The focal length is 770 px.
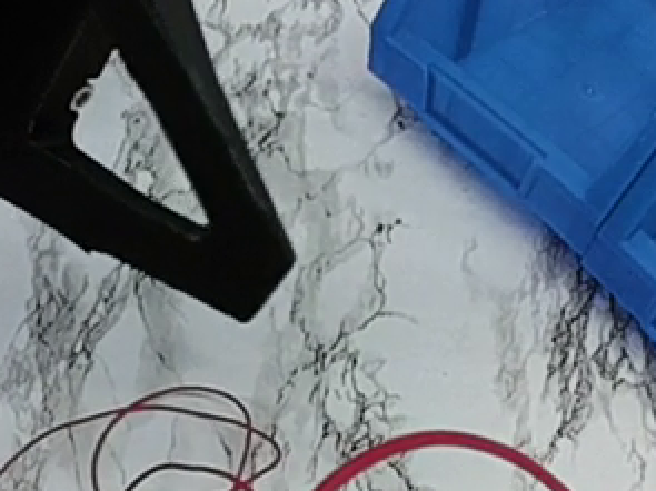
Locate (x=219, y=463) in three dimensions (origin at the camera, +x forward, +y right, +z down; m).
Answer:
(0.311, -0.045, 0.091)

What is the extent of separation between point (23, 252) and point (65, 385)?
0.257 ft

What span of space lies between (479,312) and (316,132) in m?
0.13

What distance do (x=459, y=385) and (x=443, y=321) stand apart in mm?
32

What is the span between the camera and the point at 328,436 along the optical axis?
12.59 inches

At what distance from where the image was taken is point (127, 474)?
0.30 m

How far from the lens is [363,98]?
0.43 m

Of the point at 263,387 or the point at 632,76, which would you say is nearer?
the point at 263,387

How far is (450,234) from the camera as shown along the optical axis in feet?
1.25

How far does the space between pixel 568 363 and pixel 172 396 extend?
0.596 feet

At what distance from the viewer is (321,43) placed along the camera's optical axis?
1.484 feet

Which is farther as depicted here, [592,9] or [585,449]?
[592,9]

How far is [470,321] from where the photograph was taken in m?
0.35

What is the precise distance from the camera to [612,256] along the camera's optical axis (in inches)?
12.82

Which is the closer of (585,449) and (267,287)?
(267,287)

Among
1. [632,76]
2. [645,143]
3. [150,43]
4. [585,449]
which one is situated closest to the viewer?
[150,43]

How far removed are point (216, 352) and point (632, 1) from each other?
37.0cm

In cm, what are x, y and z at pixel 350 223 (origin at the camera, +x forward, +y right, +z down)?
(38.0, 1.1, -1.1)

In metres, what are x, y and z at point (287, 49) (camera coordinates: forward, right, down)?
(0.447, -0.023, -0.116)

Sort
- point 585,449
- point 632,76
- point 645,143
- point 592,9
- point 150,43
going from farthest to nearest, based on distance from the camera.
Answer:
point 592,9
point 632,76
point 585,449
point 645,143
point 150,43

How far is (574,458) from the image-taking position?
1.046 ft

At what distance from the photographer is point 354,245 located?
37.4 cm

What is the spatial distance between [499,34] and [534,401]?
227 mm
